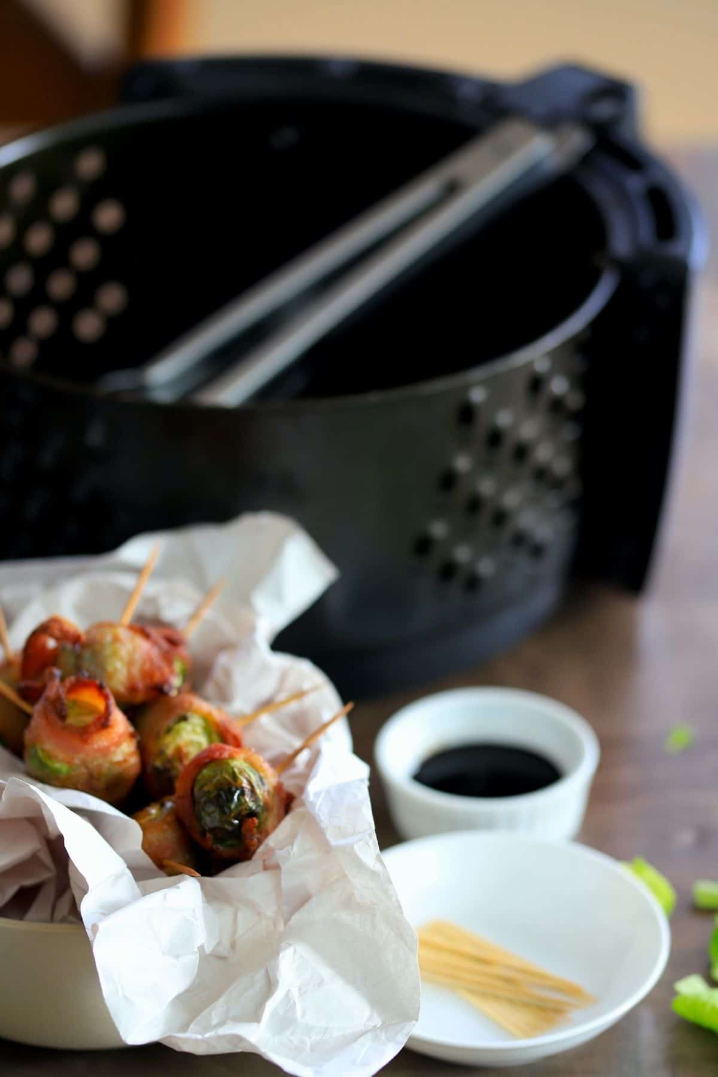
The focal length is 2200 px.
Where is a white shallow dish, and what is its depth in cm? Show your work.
Position in the image: (534, 925)
Endpoints: (398, 895), (663, 969)
Size in pixels = sqrt((663 - 398)^2 + (969 - 895)^2) = 275 px
Physical size ≈ 8.7 cm
Depth = focal length * physical size / size in pixels = 2200 * 8.7 / 275 = 69.6 cm
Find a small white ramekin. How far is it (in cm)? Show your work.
Position in the image: (495, 729)
Endpoints: (374, 757), (596, 764)
Size in pixels = sqrt((596 - 374)^2 + (764 - 757)^2) = 222 px
Physical size ≈ 7.7 cm
Depth = focal length * physical size / size in pixels = 2200 * 7.7 / 222 = 76.3 cm
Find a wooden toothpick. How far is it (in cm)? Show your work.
Position in the image: (273, 706)
Endpoints: (235, 724), (321, 685)
Size in pixels = sqrt((321 - 235)^2 + (724 - 685)^2) = 94 px
Physical size ≈ 2.8 cm
Depth = focal length * physical size / size in pixels = 2200 * 2.8 / 94 = 65.5 cm
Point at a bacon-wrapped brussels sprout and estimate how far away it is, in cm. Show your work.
Position in the image: (82, 740)
Endpoints: (46, 674), (125, 797)
Size in pixels = sqrt((125 - 46)^2 + (797 - 674)^2) = 146 px
Physical size ≈ 4.2 cm
Depth = focal length * physical size / size in pixels = 2200 * 4.2 / 146 = 63.3 cm
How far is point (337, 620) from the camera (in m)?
0.796
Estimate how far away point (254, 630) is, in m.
0.717
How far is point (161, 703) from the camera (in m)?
0.665
